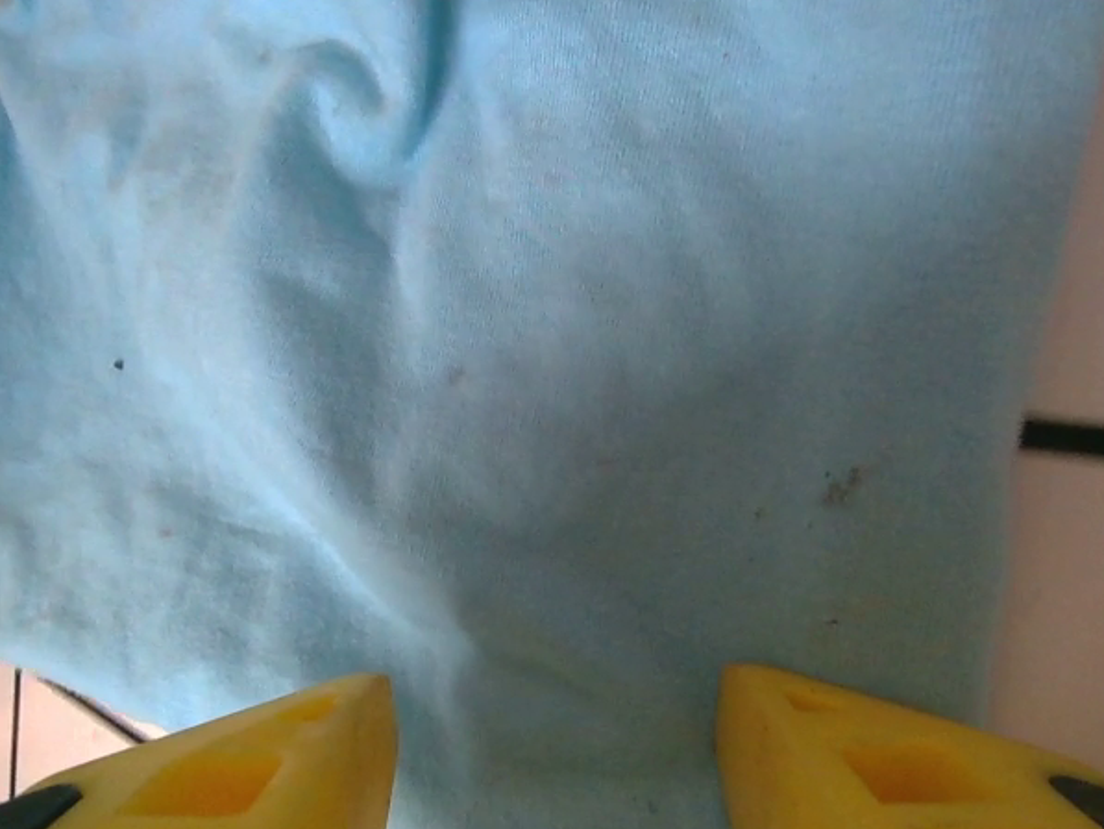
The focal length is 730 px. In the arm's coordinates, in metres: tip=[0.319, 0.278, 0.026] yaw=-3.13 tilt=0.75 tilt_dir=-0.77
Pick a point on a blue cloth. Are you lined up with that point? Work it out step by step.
Blue cloth: at (542, 356)
Going straight down, the gripper lands at: (582, 694)
Gap right in the picture ≈ -0.003 m
Gap up in the picture ≈ 0.046 m
Picture right, in the arm's axes = (cos(yaw), sin(yaw)) = (cos(-3.13), sin(-3.13)) = (-1.000, -0.012)
Picture up, in the arm's axes = (-sin(yaw), cos(yaw)) = (0.012, -1.000)
Move = gap right × picture right + gap up × picture up = -0.003 × (-1.000, -0.012) + 0.046 × (0.012, -1.000) = (0.004, -0.046) m
Target = tip + move = (0.319, 0.278) + (0.004, -0.046) = (0.323, 0.232) m
Distance to move = √(0.004² + (-0.046)²) = 0.046 m
Lined up (within 0.02 m)? 0.046 ≥ 0.02, so no
